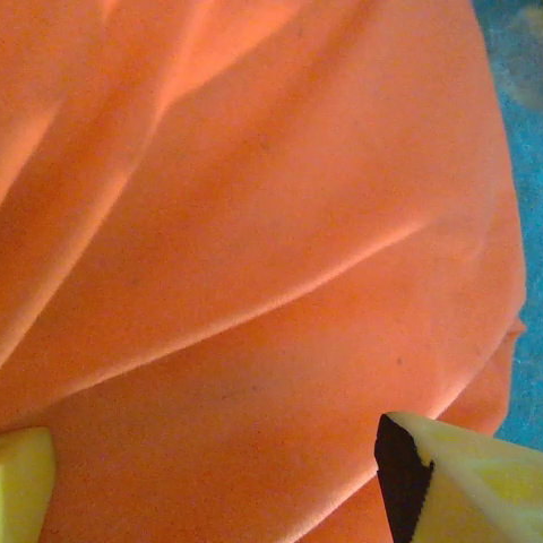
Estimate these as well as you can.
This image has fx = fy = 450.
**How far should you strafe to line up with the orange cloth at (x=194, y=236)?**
Roughly 5 mm left for the orange cloth at (x=194, y=236).

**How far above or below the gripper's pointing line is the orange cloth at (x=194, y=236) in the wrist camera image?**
The orange cloth at (x=194, y=236) is 34 mm up.

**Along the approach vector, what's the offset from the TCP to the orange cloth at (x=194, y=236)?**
The orange cloth at (x=194, y=236) is 27 mm ahead.

